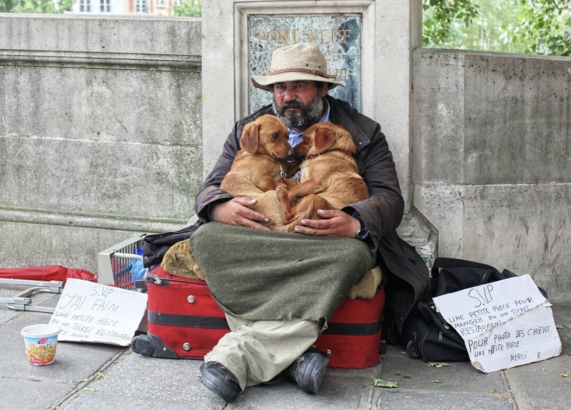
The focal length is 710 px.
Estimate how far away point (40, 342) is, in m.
3.488
